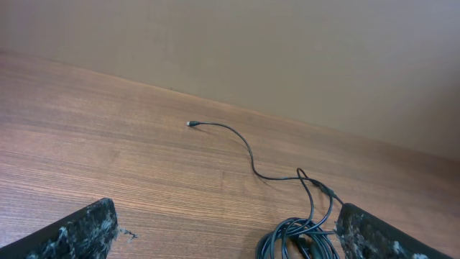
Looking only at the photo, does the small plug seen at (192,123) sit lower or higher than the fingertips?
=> The small plug seen at (192,123) is higher in the photo.
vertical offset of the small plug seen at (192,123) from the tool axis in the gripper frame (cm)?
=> Move the gripper 12.7 cm down.
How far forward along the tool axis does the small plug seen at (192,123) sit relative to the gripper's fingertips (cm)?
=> Approximately 36.7 cm.
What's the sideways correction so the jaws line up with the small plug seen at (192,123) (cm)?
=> Probably 7.9 cm to the left.
